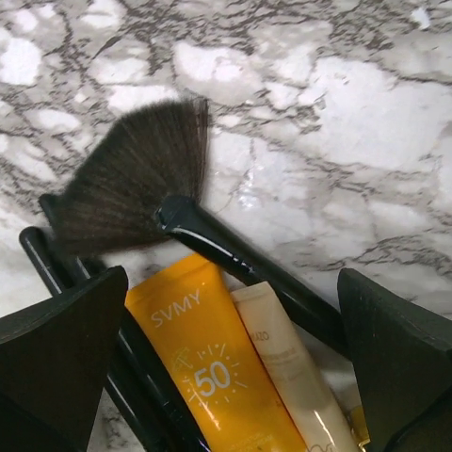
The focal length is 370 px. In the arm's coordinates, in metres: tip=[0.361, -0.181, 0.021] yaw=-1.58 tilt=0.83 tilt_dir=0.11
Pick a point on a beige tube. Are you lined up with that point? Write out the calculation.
Beige tube: pixel (308, 399)
Where the gripper would land if it went straight down: (231, 277)
Error right in the picture ≈ 0.030 m
Error up in the picture ≈ -0.045 m
Picture right, in the arm's axes = (cos(yaw), sin(yaw)) = (cos(-1.58), sin(-1.58)) = (-0.009, -1.000)
Picture up, in the arm's axes = (-sin(yaw), cos(yaw)) = (1.000, -0.009)
Move = error right × picture right + error up × picture up = 0.030 × (-0.009, -1.000) + (-0.045) × (1.000, -0.009) = (-0.045, -0.030) m
Target = tip + move = (0.361, -0.181) + (-0.045, -0.030) = (0.316, -0.211) m
Distance to move = √((-0.045)² + (-0.030)²) = 0.054 m
Lined up (within 0.02 m)? 0.054 ≥ 0.02, so no
